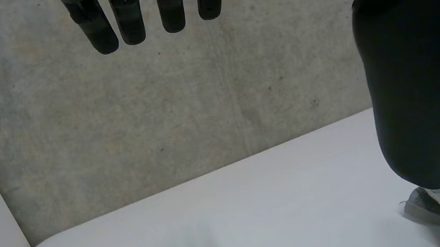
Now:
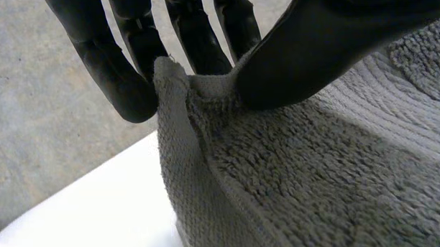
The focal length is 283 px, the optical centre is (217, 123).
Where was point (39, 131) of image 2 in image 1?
[78, 178]
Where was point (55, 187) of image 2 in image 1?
[80, 220]
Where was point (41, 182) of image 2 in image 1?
[71, 214]
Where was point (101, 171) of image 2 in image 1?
[114, 218]
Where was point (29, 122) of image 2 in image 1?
[72, 171]
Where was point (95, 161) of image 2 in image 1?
[112, 206]
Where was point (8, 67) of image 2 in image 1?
[67, 132]
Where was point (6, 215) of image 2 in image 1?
[43, 232]
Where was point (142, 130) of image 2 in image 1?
[152, 189]
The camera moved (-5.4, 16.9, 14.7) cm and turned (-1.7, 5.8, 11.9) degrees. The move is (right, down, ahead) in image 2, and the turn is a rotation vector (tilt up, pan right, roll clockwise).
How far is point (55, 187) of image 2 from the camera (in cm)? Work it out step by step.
Match in image 1: (80, 220)
Lens distortion: small
Without the rotation = (80, 220) rotated by (1.7, -5.8, -11.9) degrees = (68, 246)
Shift in y = 246 - 187 = 59 px
Pixels from centre = 246 - 123 = 123 px
Depth = (focal length * move down - pixels from centre * move ahead) / shift = (283 * 16.9 - 123 * 14.7) / 59 = (4782.7 - 1808.1) / 59 = 2974.6 / 59 = 50.4 cm
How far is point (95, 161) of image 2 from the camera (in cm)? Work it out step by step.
Match in image 1: (112, 206)
Lens distortion: small
Without the rotation = (112, 206) rotated by (1.7, -5.8, -11.9) degrees = (99, 224)
Shift in y = 224 - 161 = 63 px
Pixels from centre = 224 - 123 = 101 px
Depth = (focal length * move down - pixels from centre * move ahead) / shift = (283 * 16.9 - 101 * 14.7) / 63 = (4782.7 - 1484.7) / 63 = 3298 / 63 = 52.3 cm
